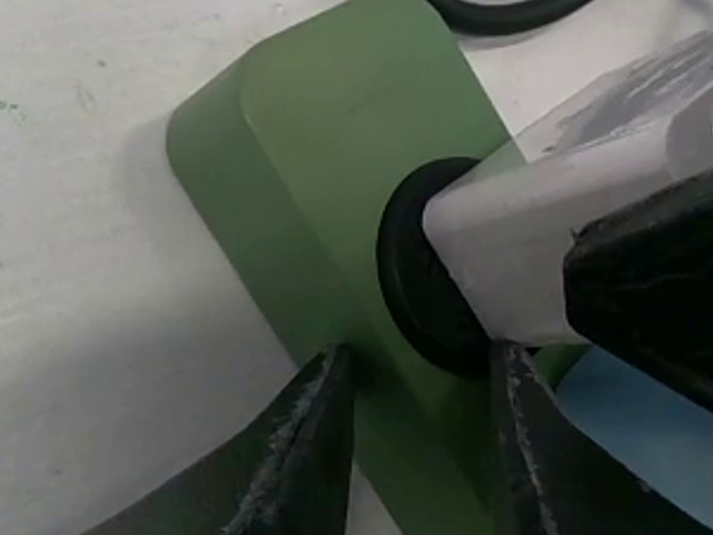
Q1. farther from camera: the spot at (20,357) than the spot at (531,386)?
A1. Yes.

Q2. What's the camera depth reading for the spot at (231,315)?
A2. I'd say 162 mm.

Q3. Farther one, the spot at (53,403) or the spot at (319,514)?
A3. That would be the spot at (53,403).

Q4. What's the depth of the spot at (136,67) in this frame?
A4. Approximately 161 mm.

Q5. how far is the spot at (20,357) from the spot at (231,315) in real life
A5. It comes to 34 mm.

